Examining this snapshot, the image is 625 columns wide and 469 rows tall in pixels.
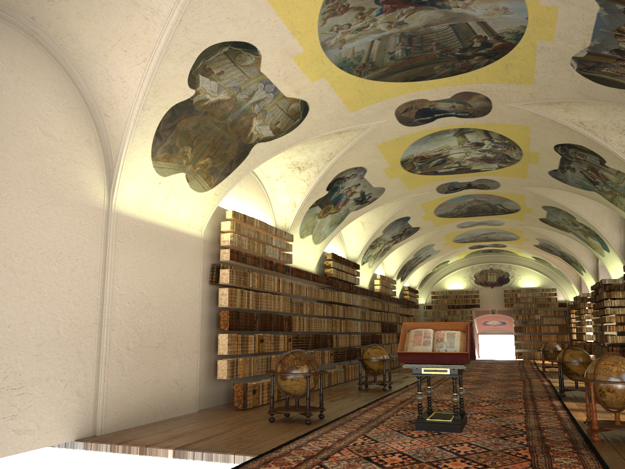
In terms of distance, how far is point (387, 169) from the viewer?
17967 millimetres

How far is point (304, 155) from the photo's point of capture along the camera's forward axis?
1554 centimetres

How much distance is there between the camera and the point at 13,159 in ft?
27.1

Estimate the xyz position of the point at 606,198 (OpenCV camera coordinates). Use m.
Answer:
(9.31, -1.49, 17.14)

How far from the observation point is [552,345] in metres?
25.3

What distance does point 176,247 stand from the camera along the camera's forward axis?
39.4ft

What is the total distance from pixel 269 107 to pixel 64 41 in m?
4.35

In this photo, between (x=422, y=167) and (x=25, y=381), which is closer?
(x=25, y=381)

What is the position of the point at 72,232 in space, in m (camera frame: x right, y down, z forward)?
(-4.12, -0.21, 9.28)

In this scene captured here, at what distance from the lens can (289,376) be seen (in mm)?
10833

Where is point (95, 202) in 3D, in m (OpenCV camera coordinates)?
(-3.95, -0.78, 9.84)

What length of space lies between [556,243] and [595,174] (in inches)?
542

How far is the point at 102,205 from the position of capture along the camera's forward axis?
10.0 meters

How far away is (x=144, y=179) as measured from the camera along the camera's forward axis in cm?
1071

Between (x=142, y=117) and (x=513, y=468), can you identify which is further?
(x=142, y=117)

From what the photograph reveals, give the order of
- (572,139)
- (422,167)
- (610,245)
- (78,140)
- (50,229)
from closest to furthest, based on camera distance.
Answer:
(50,229), (78,140), (572,139), (422,167), (610,245)

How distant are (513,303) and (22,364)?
34.8 m

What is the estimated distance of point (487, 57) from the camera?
11197 millimetres

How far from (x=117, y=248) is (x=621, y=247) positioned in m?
18.9

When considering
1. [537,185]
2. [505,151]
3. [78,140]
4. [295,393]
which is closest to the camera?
[78,140]

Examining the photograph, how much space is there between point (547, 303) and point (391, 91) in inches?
1171

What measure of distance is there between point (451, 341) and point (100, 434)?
21.1 feet

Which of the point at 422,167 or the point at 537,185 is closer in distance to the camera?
the point at 422,167
